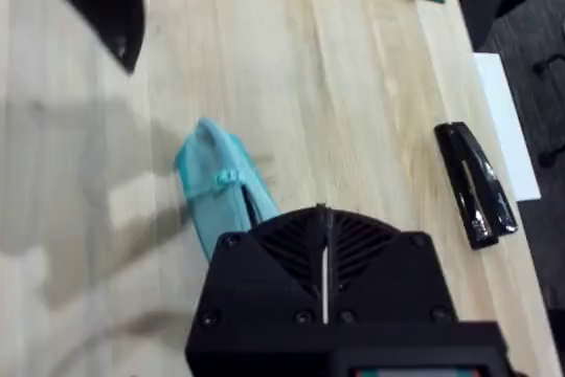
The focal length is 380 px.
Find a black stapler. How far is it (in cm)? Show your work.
Location: (490, 223)
Edge pixels: (456, 122), (496, 242)
Size in pixels = sqrt((496 - 456)**2 + (242 - 122)**2) = 126 px
Actual size ~ 17.3 cm
Distance = focal length * actual size / size in pixels = 380 * 17.3 / 126 = 52.2 cm
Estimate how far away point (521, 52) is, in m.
1.979
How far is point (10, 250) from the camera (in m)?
0.365
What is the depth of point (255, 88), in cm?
49.3
